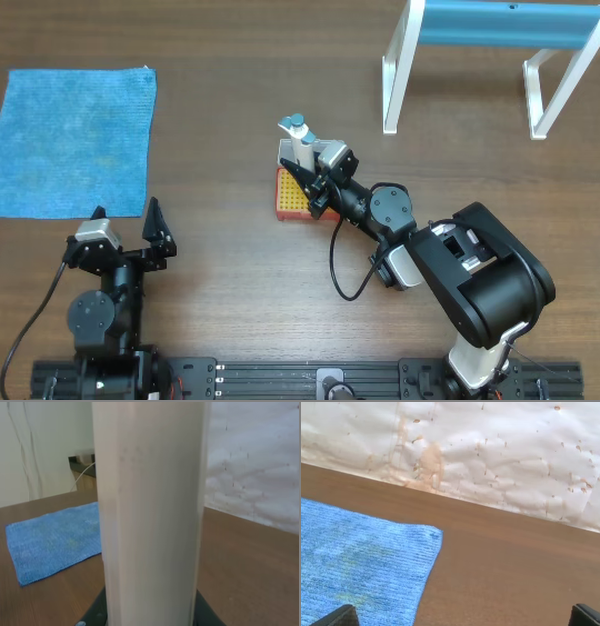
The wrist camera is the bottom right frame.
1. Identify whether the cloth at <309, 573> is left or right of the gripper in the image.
For the cloth at <309, 573>, it's left.
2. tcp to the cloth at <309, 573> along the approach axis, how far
Looks like 17.2 cm.
